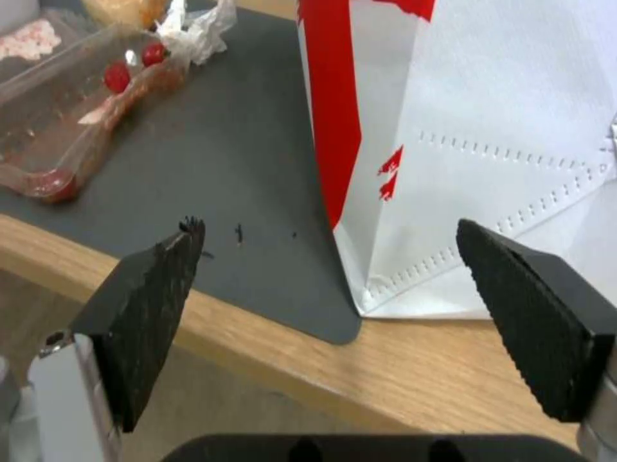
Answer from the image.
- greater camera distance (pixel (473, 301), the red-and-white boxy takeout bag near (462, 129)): Pixel (473, 301)
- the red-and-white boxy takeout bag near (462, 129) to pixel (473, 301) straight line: 84 mm
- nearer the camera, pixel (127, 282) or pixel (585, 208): Pixel (127, 282)
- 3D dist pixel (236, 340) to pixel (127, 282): 108 mm
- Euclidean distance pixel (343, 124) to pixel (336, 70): 21 mm
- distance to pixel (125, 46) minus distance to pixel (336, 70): 178 mm
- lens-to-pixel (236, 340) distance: 183 mm
